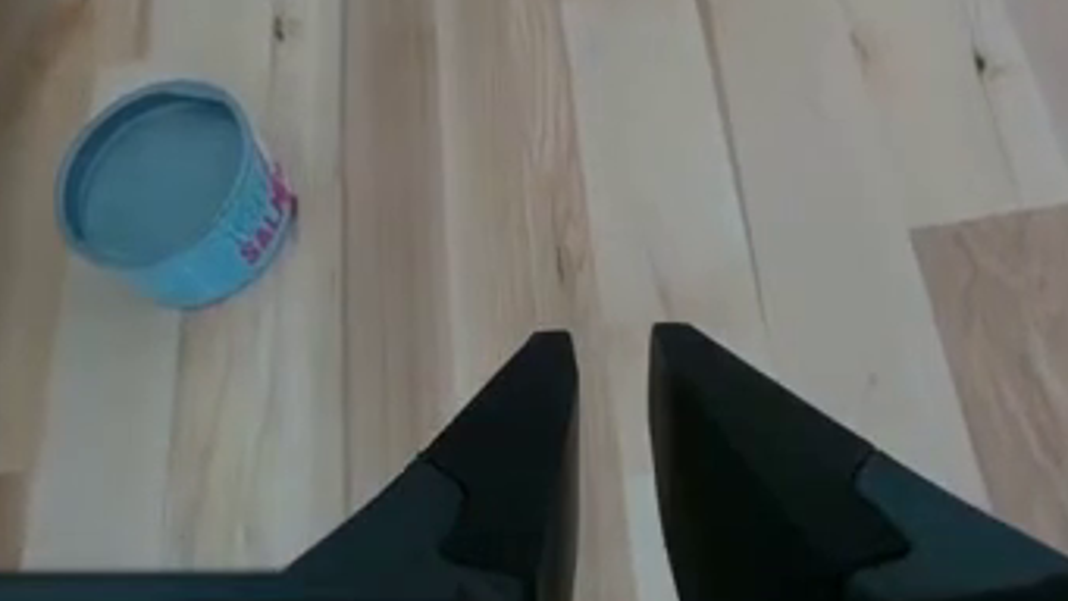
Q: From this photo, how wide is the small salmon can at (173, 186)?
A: Approx. 2.4 in.
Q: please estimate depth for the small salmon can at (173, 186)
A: Approx. 12.4 in.
